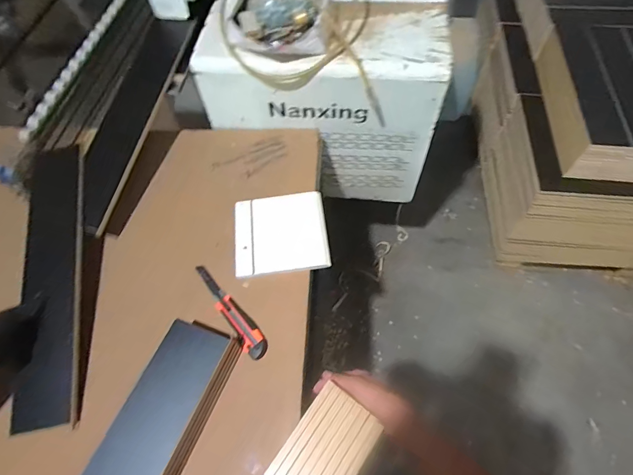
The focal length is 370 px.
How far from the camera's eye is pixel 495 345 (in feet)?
4.778

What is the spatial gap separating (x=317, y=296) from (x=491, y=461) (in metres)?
0.891

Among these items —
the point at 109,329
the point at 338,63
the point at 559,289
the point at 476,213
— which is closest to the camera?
the point at 338,63

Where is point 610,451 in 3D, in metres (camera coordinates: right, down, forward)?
(1.038, 0.756, 1.292)

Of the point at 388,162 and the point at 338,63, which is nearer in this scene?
the point at 338,63

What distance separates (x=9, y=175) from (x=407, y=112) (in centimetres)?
93.8

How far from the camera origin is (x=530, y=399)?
1.383 metres

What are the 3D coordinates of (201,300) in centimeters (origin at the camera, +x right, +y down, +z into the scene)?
(-30.9, 16.9, 98.3)

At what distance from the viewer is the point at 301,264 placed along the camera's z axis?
76.1cm

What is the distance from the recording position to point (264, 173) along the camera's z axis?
926mm

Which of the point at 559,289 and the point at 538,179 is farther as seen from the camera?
the point at 559,289

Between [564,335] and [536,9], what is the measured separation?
1.331 meters

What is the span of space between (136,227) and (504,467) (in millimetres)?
1473

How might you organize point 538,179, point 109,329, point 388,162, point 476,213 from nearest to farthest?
point 109,329, point 388,162, point 538,179, point 476,213

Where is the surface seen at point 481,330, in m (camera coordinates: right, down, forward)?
(0.664, 0.372, 1.470)

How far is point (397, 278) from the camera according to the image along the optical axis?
166.7 cm

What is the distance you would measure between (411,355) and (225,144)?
1098 millimetres

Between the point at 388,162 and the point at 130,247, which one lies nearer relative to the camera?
the point at 130,247

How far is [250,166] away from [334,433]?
64.4 centimetres

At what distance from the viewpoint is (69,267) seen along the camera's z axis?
2.424ft

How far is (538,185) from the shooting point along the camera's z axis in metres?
1.234

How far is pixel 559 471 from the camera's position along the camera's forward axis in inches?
49.29

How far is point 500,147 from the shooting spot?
59.70 inches
